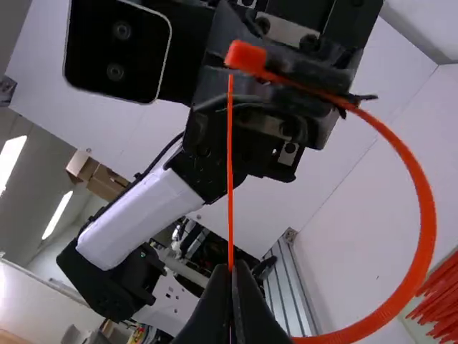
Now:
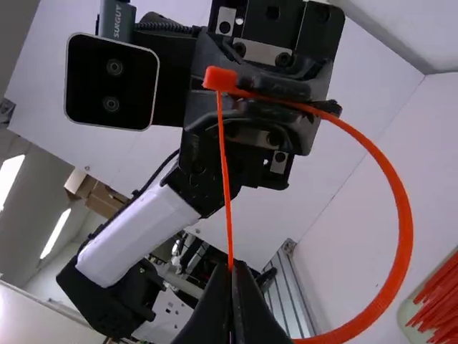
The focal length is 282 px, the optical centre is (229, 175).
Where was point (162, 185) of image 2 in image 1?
[165, 168]
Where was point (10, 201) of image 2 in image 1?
[12, 183]
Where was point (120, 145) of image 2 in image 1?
[123, 128]
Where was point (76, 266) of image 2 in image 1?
[77, 248]
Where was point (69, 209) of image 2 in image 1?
[71, 192]
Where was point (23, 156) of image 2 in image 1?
[25, 137]
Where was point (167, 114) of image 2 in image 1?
[175, 89]
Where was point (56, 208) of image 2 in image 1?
[58, 190]
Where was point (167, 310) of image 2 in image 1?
[168, 295]
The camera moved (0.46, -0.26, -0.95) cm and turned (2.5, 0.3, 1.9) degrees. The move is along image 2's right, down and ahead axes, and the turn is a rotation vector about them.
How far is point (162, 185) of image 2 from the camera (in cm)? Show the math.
Same point in image 1: (165, 168)
Lens distortion: small
With the camera's turn undone = (165, 168) rotated by (-2.5, -0.3, -1.9) degrees = (163, 182)
Shift in y = 182 - 185 = -3 px, too small to triangulate
Depth ≈ 27.1 cm
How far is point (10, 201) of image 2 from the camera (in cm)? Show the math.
Same point in image 1: (12, 183)
Lens distortion: small
With the camera's turn undone = (12, 183) rotated by (-2.5, -0.3, -1.9) degrees = (10, 203)
Shift in y = 203 - 201 = 2 px, too small to triangulate
Depth ≈ 300.2 cm
